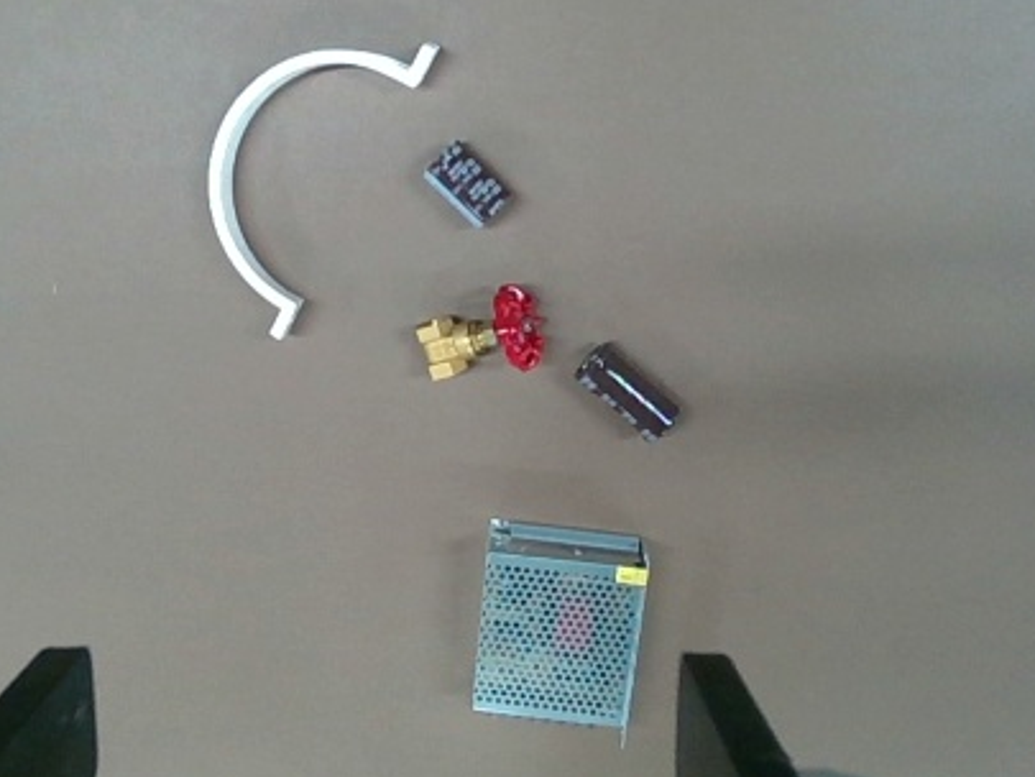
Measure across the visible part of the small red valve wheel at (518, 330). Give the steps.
Physical span ≈ 4.9 cm
Edges: (518, 284), (518, 366)
Span in pixels = 366 - 284 = 82 px
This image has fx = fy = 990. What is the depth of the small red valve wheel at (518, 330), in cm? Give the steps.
Depth = focal length × physical span / span in pixels = 990 × 4.9 / 82 = 59.2 cm
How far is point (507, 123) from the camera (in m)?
0.596
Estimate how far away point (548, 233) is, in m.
0.606
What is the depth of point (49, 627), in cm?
68.7
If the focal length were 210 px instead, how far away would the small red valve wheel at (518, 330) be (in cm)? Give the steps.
Depth = focal length × physical span / span in pixels = 210 × 4.9 / 82 = 12.5 cm
